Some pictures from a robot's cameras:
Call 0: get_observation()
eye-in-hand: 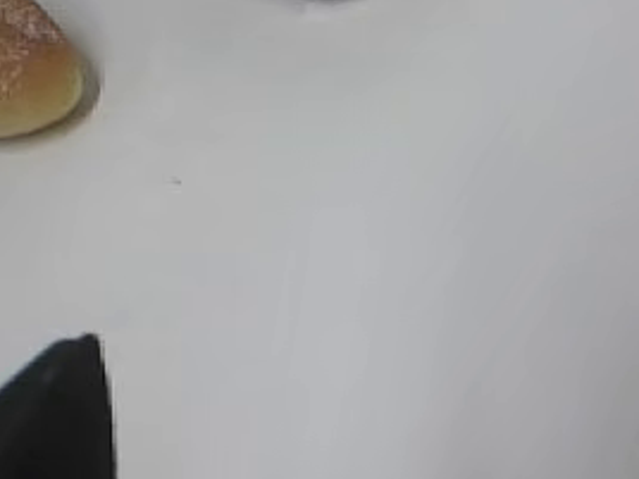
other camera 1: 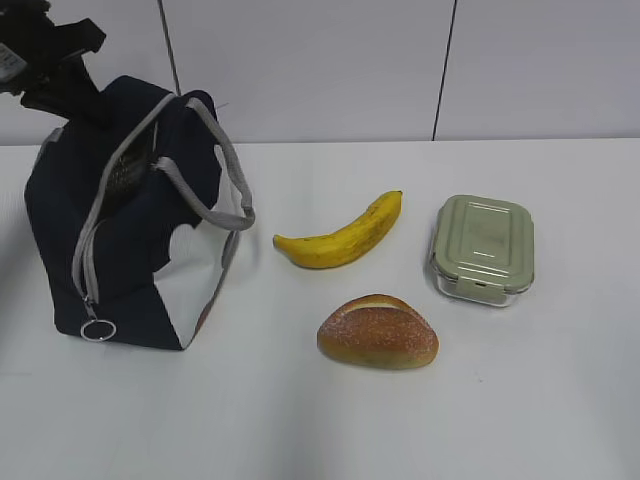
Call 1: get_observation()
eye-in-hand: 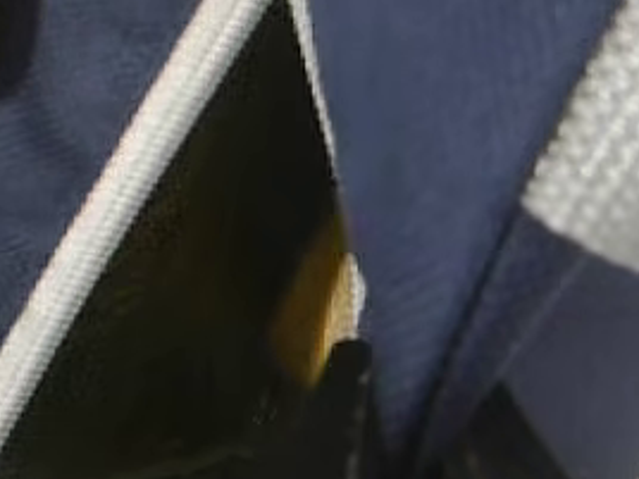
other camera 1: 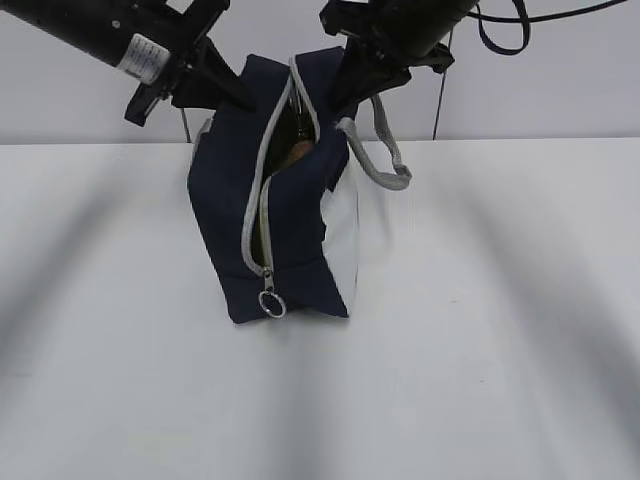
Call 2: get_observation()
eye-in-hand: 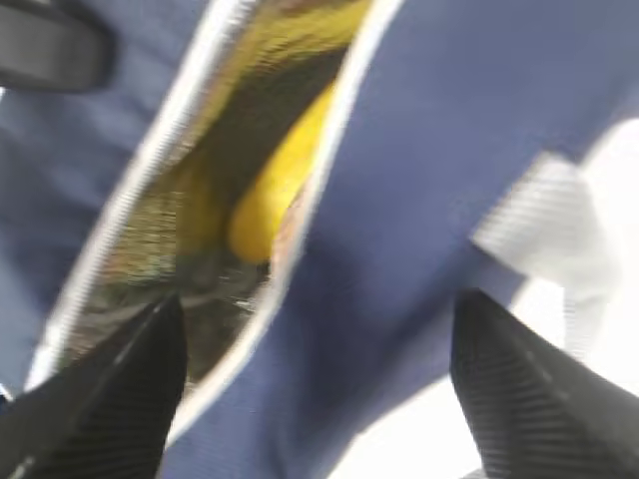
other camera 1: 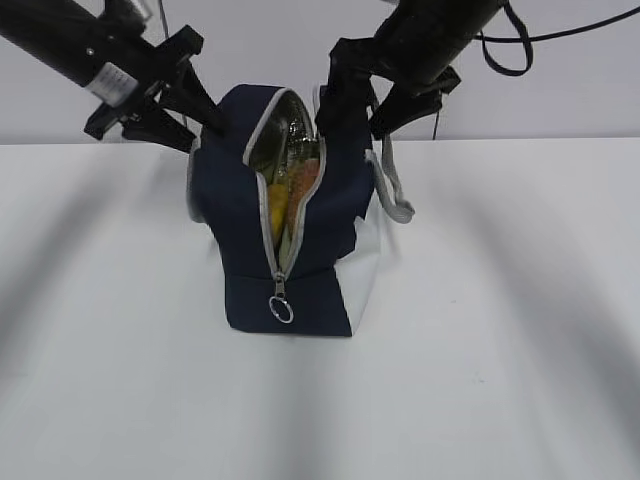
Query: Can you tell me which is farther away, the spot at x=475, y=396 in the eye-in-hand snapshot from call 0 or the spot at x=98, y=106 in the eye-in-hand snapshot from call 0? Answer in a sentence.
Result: The spot at x=98, y=106 in the eye-in-hand snapshot from call 0 sits farther back.
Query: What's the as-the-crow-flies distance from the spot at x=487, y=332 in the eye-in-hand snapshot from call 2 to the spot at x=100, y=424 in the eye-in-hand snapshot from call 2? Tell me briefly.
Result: ~7.1 cm
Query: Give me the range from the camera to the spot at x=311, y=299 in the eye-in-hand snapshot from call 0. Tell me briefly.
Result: Around 38.6 cm.
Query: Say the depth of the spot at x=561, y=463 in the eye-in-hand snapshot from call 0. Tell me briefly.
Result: 34.5 cm.
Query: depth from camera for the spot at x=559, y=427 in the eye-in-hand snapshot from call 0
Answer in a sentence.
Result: It's about 35.0 cm away.
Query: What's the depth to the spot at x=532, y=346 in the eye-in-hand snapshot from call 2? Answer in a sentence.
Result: The camera is 9.0 cm from the spot at x=532, y=346 in the eye-in-hand snapshot from call 2.
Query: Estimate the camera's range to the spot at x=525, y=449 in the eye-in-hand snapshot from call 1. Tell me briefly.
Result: 9.3 cm.
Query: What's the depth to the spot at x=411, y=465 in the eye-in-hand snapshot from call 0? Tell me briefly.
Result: Somewhere near 35.1 cm.
